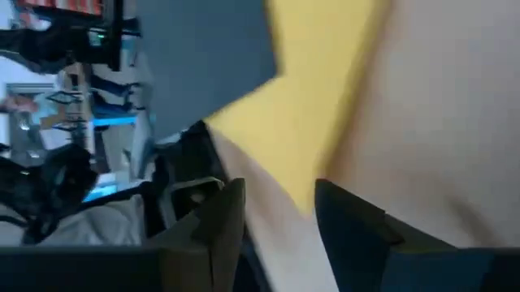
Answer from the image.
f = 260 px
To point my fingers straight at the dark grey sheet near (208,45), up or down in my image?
up
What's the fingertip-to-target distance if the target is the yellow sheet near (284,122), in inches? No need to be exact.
2
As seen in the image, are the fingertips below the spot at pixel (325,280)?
no
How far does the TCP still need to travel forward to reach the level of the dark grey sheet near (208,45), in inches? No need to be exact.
5
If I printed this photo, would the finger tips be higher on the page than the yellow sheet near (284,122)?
no
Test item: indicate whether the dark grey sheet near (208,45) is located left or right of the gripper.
left
